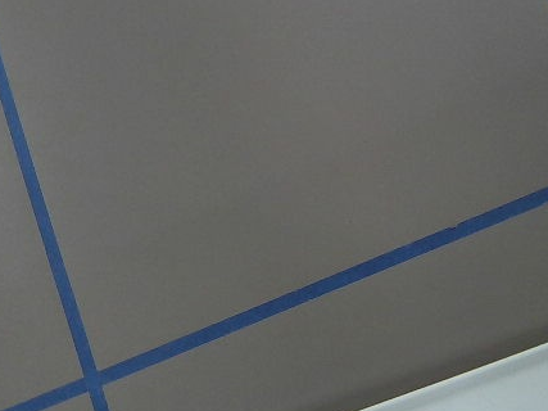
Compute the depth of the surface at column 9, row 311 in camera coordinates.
43.4 centimeters

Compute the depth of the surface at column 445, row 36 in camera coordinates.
42.2 centimeters

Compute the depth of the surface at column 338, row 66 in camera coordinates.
43.1 centimeters

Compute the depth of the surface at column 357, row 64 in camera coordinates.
42.9 centimeters

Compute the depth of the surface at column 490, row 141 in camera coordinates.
40.4 centimeters

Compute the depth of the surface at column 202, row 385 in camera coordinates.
40.5 centimeters

